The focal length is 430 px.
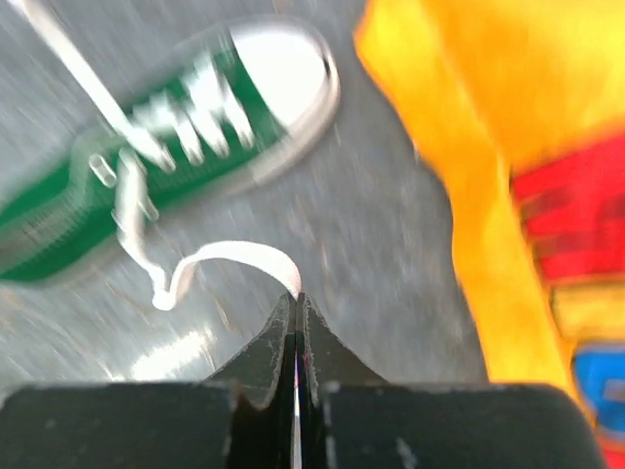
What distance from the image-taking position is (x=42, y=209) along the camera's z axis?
250 mm

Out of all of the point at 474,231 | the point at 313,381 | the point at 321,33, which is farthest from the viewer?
the point at 321,33

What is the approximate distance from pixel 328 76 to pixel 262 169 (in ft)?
0.244

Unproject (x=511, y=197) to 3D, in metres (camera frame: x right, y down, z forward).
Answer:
(0.121, -0.022, 0.263)

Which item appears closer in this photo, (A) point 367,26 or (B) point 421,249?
(A) point 367,26

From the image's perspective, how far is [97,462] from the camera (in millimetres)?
30

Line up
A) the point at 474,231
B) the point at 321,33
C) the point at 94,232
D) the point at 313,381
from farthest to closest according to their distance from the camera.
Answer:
the point at 321,33 → the point at 474,231 → the point at 94,232 → the point at 313,381

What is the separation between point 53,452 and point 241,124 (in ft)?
0.813

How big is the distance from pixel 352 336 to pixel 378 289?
0.135 ft

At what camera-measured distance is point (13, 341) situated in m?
0.294

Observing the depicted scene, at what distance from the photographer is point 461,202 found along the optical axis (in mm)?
294

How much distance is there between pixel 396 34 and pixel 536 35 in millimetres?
89

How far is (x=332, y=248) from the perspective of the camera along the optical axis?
32.3cm

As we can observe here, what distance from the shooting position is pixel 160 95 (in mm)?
256

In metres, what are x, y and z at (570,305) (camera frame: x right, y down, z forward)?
(0.152, 0.042, 0.253)

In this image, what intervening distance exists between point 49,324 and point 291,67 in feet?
0.804

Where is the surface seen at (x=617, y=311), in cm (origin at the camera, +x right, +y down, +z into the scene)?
(16.7, 4.2, 23.5)

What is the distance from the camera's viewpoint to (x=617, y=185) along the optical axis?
0.219m

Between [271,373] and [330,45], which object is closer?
[271,373]

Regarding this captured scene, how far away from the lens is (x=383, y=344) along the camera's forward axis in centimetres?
32.9

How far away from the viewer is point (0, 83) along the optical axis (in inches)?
11.48

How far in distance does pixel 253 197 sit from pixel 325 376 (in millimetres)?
245

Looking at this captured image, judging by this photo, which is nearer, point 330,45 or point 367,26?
point 367,26
